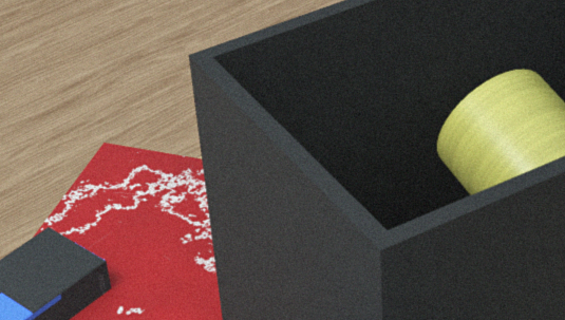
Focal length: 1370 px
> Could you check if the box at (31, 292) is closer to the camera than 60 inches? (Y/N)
Y
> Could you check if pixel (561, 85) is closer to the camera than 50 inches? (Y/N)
Y
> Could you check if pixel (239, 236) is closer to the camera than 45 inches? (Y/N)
Y
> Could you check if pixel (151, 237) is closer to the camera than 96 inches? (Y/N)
Y
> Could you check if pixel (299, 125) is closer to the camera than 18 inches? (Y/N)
N
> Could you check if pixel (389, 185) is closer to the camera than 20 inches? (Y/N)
N
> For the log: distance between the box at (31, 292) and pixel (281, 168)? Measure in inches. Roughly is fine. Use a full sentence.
A string stretched from the box at (31, 292) to pixel (281, 168) would measure 11 inches.
